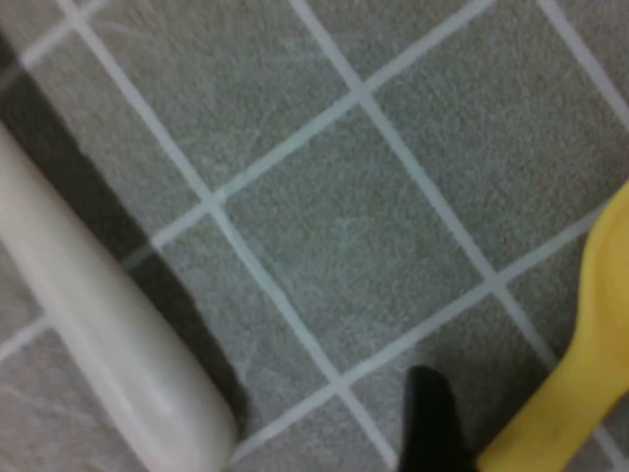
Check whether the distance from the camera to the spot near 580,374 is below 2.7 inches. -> no
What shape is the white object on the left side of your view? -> It is long and smooth with a rounded end.
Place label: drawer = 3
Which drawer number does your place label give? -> The label gives drawer 3.
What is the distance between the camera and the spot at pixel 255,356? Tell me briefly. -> Roughly 5.5 inches.
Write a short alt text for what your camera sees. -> A blurry close-up of a white rounded object and a yellow object on a grey surface marked with a pale grid.
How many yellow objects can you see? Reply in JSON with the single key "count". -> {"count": 1}
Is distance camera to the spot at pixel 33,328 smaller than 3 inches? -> no
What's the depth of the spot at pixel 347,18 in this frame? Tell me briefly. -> About 5.0 inches from the camera.
